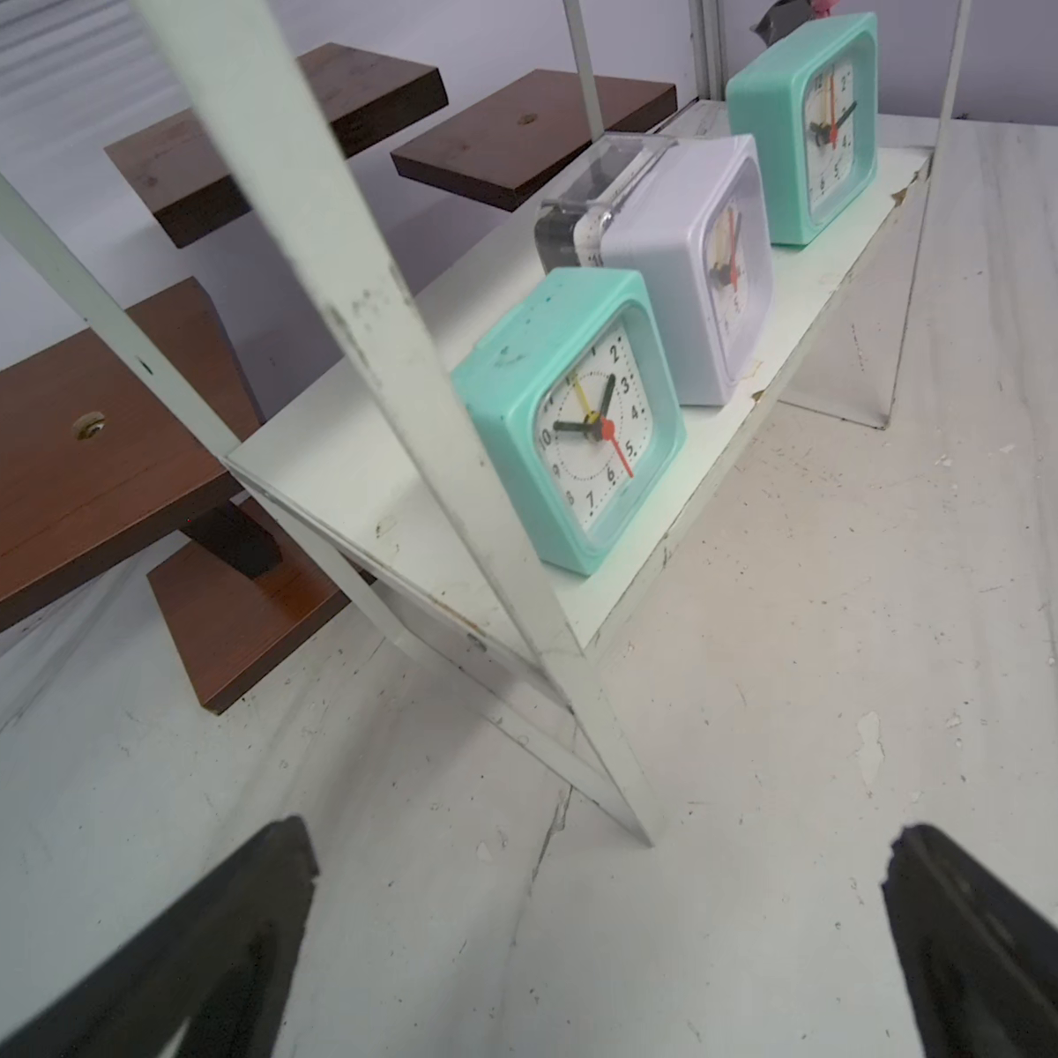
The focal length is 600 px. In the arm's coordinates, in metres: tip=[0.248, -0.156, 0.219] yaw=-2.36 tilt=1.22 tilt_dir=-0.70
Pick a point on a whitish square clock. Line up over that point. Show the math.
Whitish square clock: pixel (701, 274)
Where the gripper would land: (728, 1003)
Gap right in the image ~ 0.031 m, ignoring height (the point only appears left of the landing spot because of the viewpoint)
Gap up in the image ~ 0.137 m
Image right, in the arm's axes = (cos(yaw), sin(yaw)) = (cos(-2.36), sin(-2.36)) = (-0.710, -0.704)
Image up, in the arm's axes = (-sin(yaw), cos(yaw)) = (0.704, -0.710)
Move = gap right * image right + gap up * image up = 0.031 * (-0.710, -0.704) + 0.137 * (0.704, -0.710) = (0.074, -0.119) m
Goal = tip + move = (0.248, -0.156) + (0.074, -0.119) = (0.322, -0.275) m
Distance to move = sqrt(0.074**2 + (-0.119)**2) = 0.140 m
Lined up already (within 0.02 m)? 0.140 >= 0.02, so no
